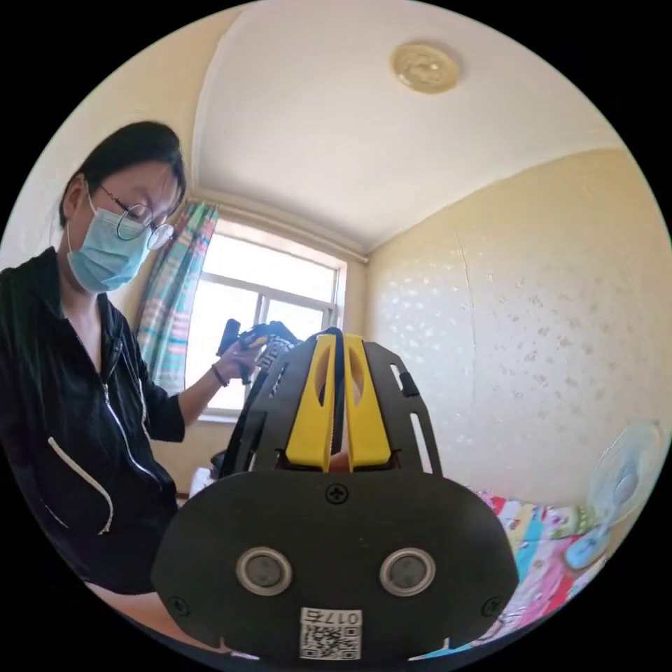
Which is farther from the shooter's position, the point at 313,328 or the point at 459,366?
the point at 313,328

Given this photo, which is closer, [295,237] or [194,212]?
[194,212]

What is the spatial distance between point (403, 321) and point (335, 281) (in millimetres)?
1130

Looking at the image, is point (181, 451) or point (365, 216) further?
point (365, 216)

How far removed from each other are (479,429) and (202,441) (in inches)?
88.88

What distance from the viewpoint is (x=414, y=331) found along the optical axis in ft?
5.66

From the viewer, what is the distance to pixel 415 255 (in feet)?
6.03

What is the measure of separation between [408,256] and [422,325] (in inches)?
32.13

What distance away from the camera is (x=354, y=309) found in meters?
2.37

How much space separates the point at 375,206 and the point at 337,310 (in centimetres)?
129.4

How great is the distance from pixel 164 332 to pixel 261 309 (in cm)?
100.3

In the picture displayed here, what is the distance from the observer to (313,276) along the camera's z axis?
238.2cm

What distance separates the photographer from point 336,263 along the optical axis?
2.42 m

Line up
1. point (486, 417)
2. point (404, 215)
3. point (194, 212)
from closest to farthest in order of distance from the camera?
point (486, 417) < point (194, 212) < point (404, 215)

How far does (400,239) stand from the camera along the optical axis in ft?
6.77

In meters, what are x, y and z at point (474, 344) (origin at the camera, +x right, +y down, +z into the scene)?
(1.004, 0.010, 1.211)

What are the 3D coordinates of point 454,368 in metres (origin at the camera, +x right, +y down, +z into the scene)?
(0.899, 0.197, 1.323)

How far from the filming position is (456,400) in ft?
4.12

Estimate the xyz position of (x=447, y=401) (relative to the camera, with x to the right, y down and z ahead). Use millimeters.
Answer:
(848, 448, 1313)

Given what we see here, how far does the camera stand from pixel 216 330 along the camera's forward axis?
1.72 meters

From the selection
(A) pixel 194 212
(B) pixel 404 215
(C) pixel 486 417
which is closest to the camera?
(C) pixel 486 417

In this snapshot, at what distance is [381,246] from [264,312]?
1677mm

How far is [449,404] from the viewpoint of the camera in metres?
1.29
